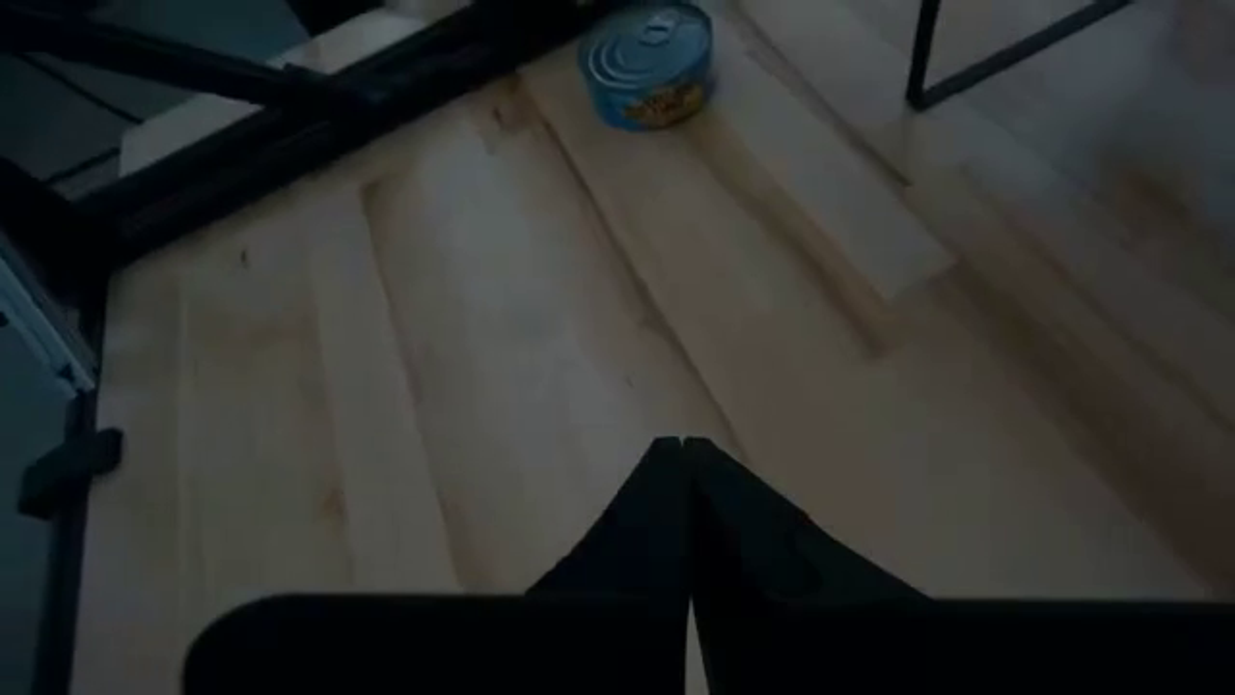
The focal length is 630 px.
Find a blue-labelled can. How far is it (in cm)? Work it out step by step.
Position in the image: (645, 55)
Edges: (582, 68), (711, 64)
Size in pixels = √((711 - 582)² + (68 - 64)²) = 129 px
Physical size ≈ 8.0 cm
Depth = focal length · physical size / size in pixels = 630 · 8.0 / 129 = 39.1 cm
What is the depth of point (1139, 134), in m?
0.31
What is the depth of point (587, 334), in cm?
32.9
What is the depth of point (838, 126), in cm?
36.1
